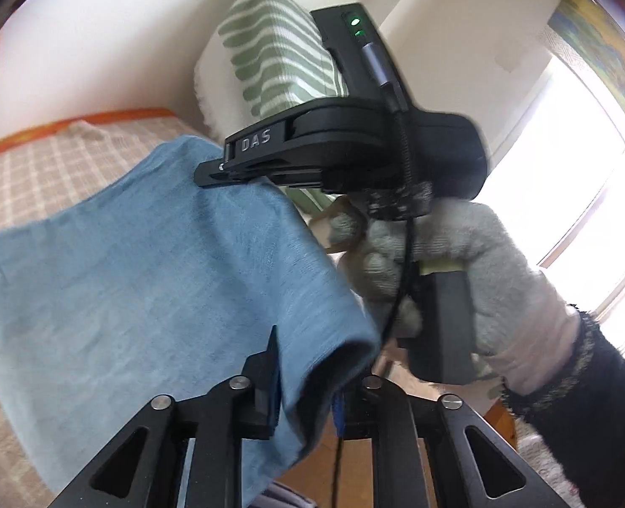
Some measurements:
[request] Which of point (465, 325) and point (431, 415) is at the greater distance from the camera?
[reply] point (465, 325)
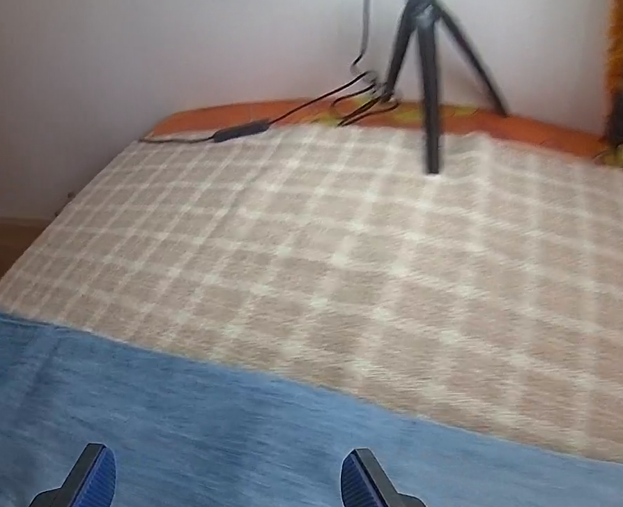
[request] Which of point (309, 335) and point (506, 163) is at the greater distance from the camera?
[reply] point (506, 163)
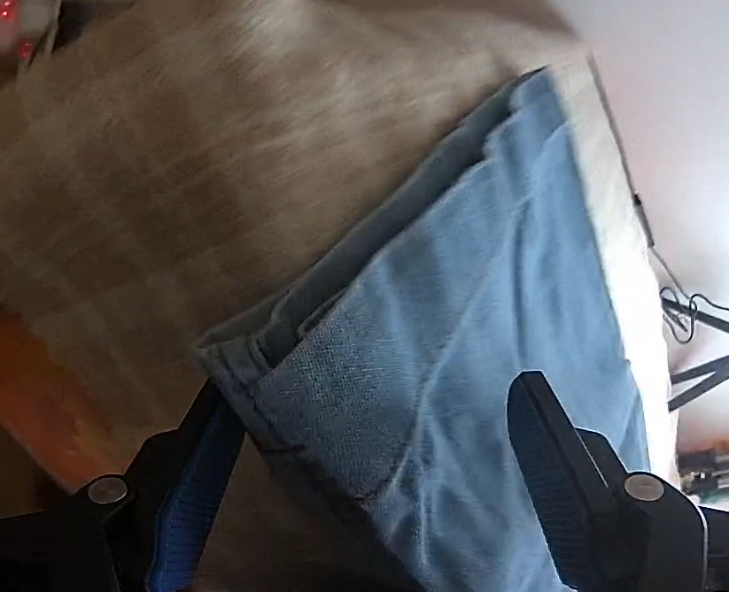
[request] Which of point (504, 134) and point (573, 452) is at the greater distance from the camera?
[reply] point (504, 134)
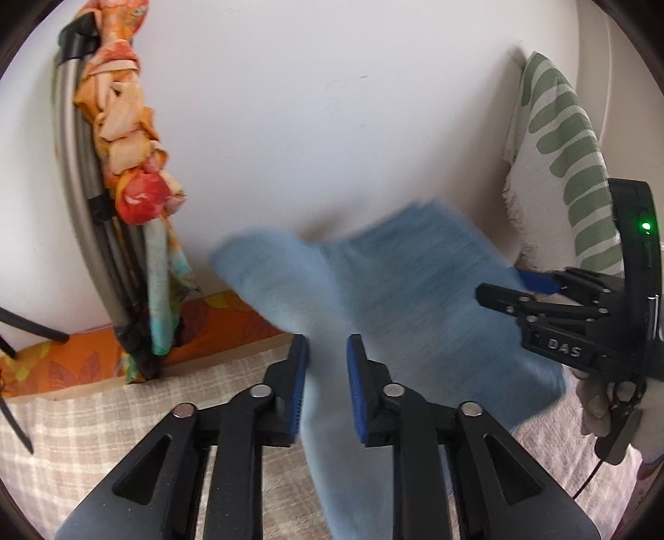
[request] Which of point (161, 312) and point (373, 79) is at the greater distance from the camera?
[reply] point (373, 79)
